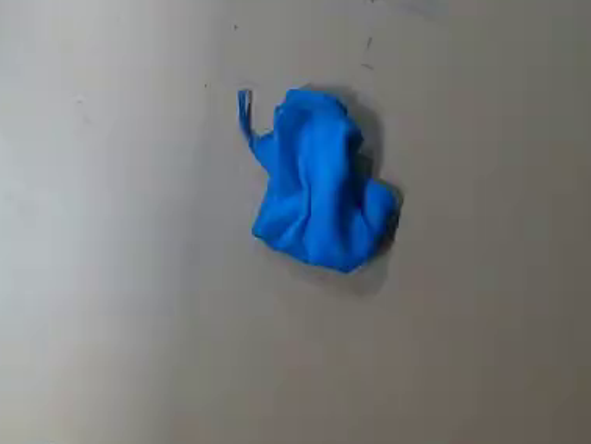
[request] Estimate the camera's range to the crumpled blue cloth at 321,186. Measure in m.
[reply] 0.514 meters
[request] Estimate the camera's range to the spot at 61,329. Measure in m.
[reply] 0.571 meters
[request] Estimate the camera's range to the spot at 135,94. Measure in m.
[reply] 0.543 meters
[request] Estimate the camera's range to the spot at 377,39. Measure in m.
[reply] 0.538 meters
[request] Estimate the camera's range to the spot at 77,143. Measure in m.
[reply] 0.548 meters
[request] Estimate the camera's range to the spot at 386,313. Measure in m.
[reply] 0.572 meters
